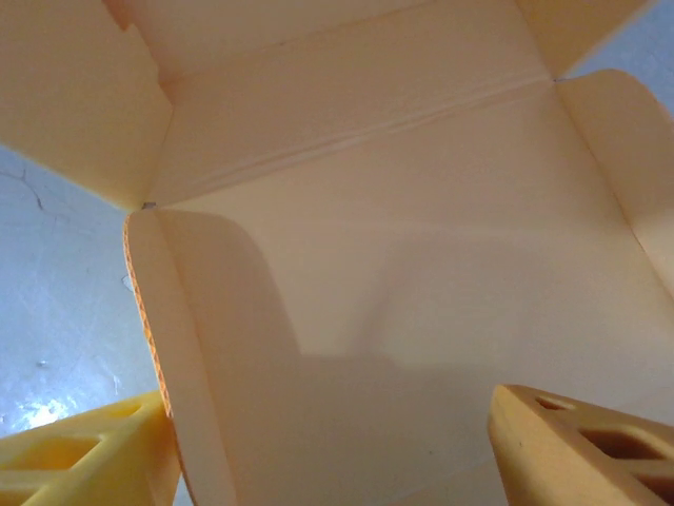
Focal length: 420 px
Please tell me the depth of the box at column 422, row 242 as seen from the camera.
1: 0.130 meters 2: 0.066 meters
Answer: 1: 0.130 meters
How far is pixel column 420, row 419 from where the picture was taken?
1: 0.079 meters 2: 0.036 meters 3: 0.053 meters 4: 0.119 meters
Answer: 4: 0.119 meters
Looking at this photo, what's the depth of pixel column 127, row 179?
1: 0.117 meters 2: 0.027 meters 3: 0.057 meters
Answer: 1: 0.117 meters
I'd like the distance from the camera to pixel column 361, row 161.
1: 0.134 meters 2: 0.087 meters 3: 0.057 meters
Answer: 1: 0.134 meters
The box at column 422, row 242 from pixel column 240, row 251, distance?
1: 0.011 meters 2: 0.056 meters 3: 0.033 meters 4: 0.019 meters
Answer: 2: 0.056 meters
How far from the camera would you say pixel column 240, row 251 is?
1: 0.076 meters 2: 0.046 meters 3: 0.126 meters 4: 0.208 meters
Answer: 3: 0.126 meters
